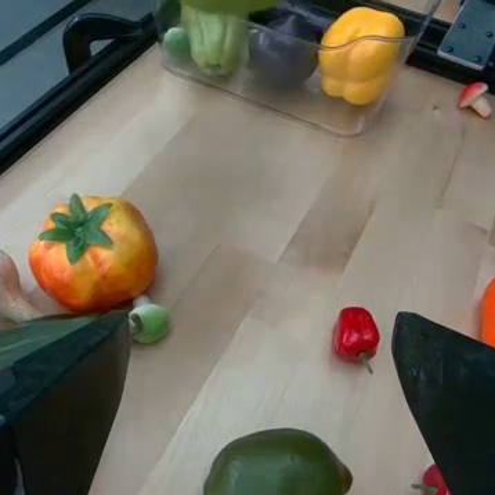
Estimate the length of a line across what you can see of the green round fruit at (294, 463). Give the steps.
True span ≈ 6.7 cm
Endpoints: (213, 463), (342, 463)
Apparent span = 342 − 213 = 129 px
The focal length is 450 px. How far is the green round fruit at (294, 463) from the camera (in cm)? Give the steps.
Distance = focal length × true span / apparent span = 450 × 6.7 / 129 = 23.4 cm
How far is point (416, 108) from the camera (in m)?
0.453
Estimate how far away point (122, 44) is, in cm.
46.0
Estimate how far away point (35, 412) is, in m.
0.063
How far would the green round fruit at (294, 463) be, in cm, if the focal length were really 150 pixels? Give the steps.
Distance = focal length × true span / apparent span = 150 × 6.7 / 129 = 7.8 cm
